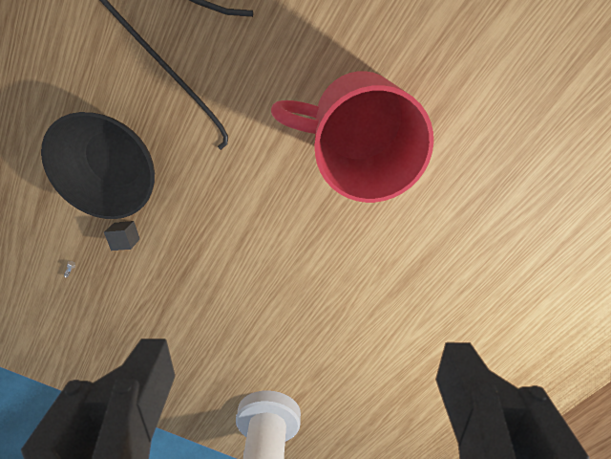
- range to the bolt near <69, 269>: 17 inches.
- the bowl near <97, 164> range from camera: 15 inches.
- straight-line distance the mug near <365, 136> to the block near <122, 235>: 10 inches.
